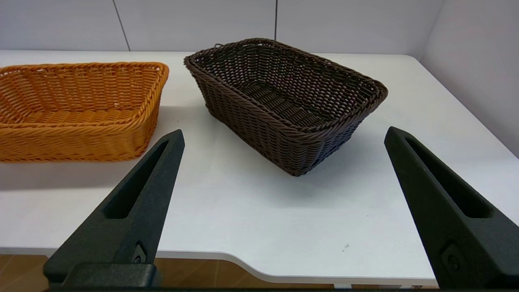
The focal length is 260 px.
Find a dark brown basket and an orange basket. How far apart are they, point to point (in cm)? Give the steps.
Dark brown basket: at (283, 101), depth ~ 47.5 cm
Orange basket: at (76, 109), depth ~ 46.0 cm
Gap in the image plane ~ 36.8 cm
Depth gap = 47.5 - 46.0 = 1.5 cm
Straight-line distance = sqrt(gap in the image plane**2 + depth gap**2) = sqrt(36.8**2 + 1.5**2) = 36.8 cm
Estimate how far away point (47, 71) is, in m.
0.425
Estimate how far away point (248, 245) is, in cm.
26.6
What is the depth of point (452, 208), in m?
0.077
